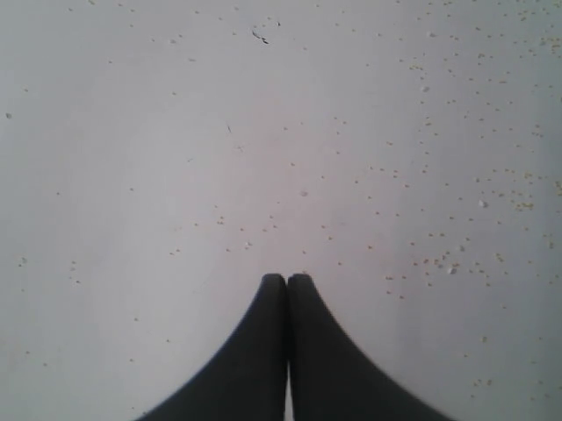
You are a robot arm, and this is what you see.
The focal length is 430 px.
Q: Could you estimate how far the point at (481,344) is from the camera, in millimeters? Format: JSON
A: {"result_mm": 280}
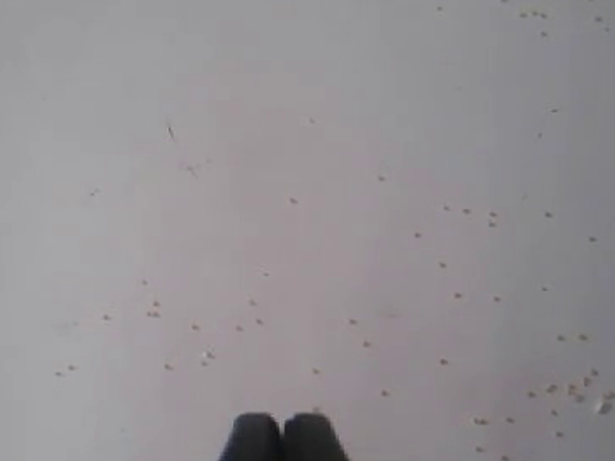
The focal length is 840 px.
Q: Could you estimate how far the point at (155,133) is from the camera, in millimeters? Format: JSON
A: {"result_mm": 306}
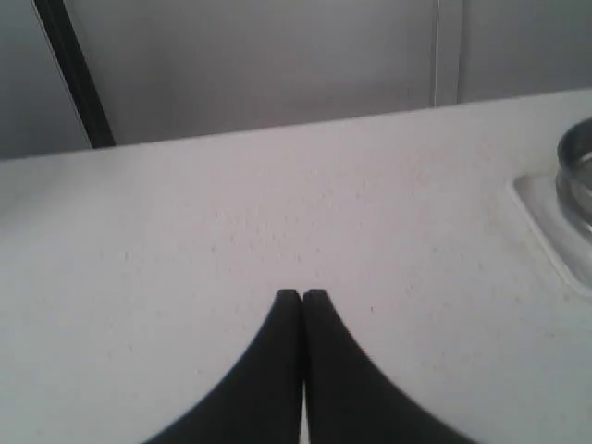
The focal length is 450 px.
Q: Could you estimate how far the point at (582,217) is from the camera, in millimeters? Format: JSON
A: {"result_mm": 398}
